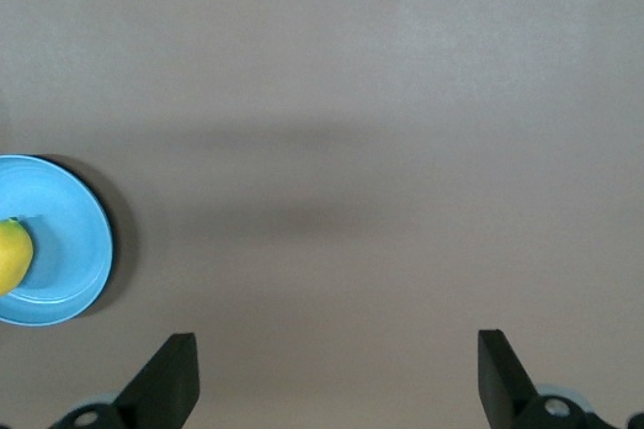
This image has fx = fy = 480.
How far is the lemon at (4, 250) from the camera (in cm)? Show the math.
Physical size ≈ 7.8 cm
Edges: (4, 221), (4, 295)
Size in pixels = 295 - 221 = 74 px
Distance = focal length · physical size / size in pixels = 480 · 7.8 / 74 = 50.6 cm
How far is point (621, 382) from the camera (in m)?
0.551
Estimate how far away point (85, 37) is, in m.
0.504
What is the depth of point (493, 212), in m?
0.523
